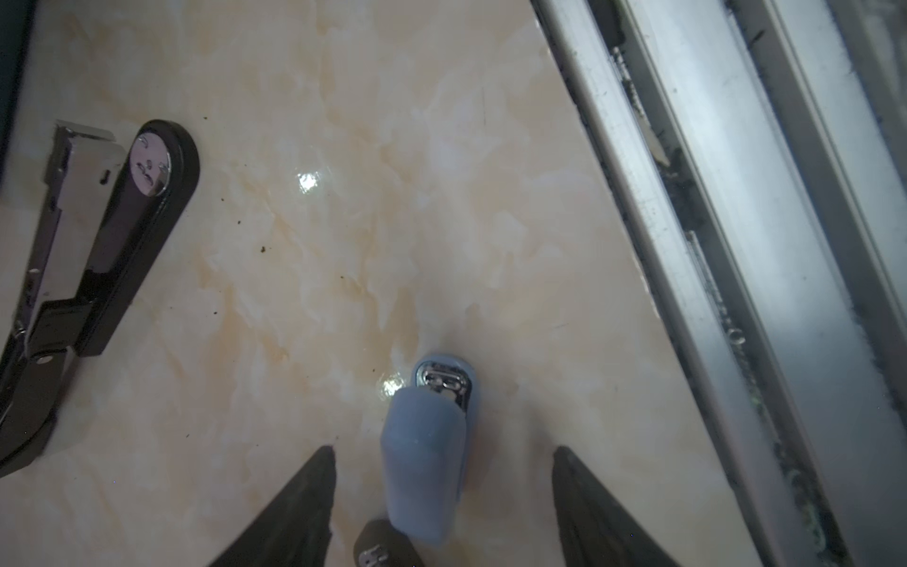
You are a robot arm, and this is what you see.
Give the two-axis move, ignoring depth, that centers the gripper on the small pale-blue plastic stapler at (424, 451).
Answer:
left: 0.2in, up: 0.2in
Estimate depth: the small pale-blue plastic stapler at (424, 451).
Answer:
3.6in
